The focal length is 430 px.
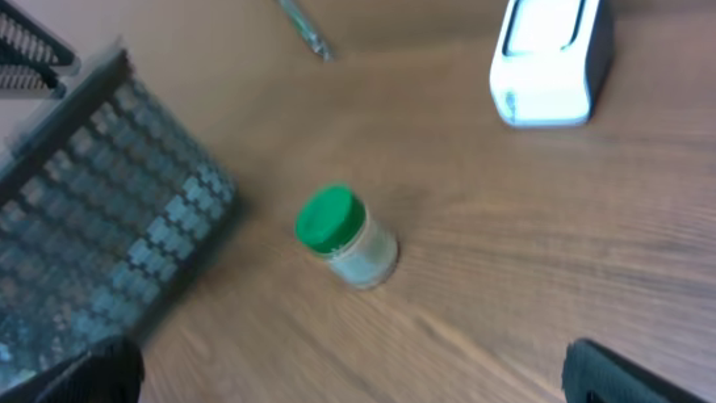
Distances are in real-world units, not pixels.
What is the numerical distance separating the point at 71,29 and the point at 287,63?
0.432 meters

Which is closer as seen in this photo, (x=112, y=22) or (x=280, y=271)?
(x=280, y=271)

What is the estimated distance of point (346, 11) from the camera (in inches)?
31.63

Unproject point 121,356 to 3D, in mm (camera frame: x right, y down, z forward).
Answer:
(-49, 32, 87)

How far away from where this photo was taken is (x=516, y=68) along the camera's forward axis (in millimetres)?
390

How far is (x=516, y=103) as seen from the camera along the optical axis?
407 mm

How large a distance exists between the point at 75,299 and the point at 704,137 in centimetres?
66.2

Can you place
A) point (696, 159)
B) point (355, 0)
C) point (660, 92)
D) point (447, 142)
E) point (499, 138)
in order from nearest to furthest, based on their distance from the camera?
point (696, 159) < point (660, 92) < point (499, 138) < point (447, 142) < point (355, 0)

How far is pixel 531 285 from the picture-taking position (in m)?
0.319

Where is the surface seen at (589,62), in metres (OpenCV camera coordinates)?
(0.194, -0.117, 0.354)

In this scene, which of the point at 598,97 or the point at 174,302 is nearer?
the point at 598,97

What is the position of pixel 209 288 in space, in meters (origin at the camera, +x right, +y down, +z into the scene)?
(-0.207, 0.121, 0.595)

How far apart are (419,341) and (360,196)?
21.6 centimetres

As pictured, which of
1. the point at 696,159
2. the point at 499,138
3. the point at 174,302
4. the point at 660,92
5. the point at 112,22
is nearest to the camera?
the point at 696,159

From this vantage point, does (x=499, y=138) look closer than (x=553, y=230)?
No

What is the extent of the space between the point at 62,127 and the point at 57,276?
0.176 metres

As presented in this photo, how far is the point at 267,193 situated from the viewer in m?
0.669

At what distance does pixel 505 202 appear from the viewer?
1.253ft

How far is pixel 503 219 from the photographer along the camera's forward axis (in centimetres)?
37.0

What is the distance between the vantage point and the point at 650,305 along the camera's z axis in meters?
0.264

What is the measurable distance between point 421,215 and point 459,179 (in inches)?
2.14

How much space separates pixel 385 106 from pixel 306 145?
0.149 meters

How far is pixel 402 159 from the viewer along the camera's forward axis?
0.515m
